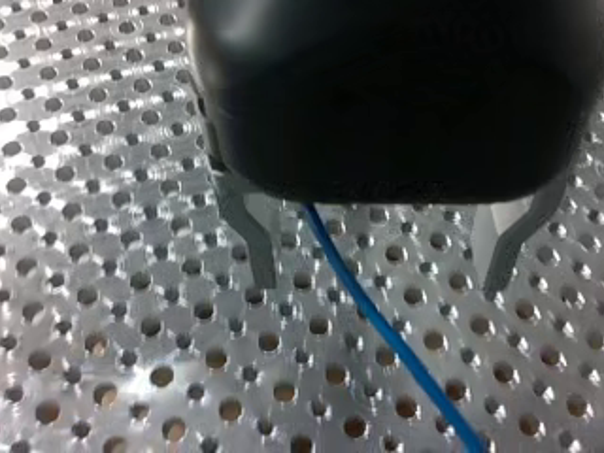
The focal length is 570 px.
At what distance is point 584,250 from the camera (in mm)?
235

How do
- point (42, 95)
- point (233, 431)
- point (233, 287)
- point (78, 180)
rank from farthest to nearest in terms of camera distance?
point (42, 95) → point (78, 180) → point (233, 287) → point (233, 431)

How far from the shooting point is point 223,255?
0.23 m

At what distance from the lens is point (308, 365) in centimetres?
21.2

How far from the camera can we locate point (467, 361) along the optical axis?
0.21 meters

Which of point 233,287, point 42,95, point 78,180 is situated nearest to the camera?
point 233,287

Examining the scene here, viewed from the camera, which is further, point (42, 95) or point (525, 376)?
point (42, 95)

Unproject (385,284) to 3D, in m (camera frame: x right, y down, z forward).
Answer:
(0.034, 0.023, 0.230)

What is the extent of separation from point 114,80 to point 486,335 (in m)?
0.20

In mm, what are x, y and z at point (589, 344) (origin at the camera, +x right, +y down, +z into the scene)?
(112, 46, 216)

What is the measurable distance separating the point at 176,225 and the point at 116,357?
0.192ft

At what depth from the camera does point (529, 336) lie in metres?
0.22

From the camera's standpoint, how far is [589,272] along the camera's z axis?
0.23 meters

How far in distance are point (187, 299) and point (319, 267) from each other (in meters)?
0.05

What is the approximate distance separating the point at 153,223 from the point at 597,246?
0.611ft

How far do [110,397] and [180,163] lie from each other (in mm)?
102

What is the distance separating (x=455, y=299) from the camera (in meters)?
0.22

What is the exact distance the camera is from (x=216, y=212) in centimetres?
24.5

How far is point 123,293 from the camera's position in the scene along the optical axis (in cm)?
22.7

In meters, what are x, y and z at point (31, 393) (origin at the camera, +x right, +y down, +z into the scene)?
(-0.096, 0.059, 0.208)

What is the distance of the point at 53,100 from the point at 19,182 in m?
0.05

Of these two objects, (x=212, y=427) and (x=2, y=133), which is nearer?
(x=212, y=427)

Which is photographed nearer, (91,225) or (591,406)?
(591,406)
